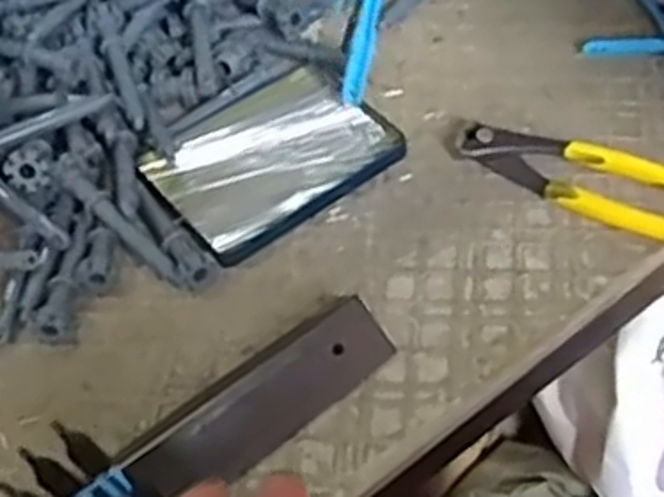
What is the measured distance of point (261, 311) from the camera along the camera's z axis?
1.710 feet

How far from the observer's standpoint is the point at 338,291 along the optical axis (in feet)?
1.722

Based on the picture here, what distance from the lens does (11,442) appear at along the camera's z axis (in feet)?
1.631

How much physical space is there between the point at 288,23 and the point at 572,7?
181 mm

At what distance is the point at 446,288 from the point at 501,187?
7.6cm

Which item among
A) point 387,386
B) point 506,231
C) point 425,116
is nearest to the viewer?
point 387,386

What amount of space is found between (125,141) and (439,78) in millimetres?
188

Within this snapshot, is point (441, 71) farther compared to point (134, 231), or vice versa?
point (441, 71)

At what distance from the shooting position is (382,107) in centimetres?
61.2

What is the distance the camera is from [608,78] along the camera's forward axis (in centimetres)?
59.4

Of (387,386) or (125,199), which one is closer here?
(387,386)

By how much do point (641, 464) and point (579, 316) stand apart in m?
0.478

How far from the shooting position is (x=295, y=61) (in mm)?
641

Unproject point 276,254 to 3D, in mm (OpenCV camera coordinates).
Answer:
(-29, 4, 541)

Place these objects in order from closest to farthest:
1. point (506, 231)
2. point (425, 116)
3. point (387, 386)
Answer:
point (387, 386)
point (506, 231)
point (425, 116)

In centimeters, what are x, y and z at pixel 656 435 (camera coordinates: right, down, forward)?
(30.1, 17.4, 90.5)

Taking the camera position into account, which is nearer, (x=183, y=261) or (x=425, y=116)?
(x=183, y=261)

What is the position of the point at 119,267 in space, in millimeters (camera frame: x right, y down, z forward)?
(-111, 10, 553)

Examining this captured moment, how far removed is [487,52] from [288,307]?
0.223 metres

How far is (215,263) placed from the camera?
0.539 metres

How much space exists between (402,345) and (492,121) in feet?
0.535

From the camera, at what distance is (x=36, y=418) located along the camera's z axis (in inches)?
19.84

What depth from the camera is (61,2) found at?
637mm
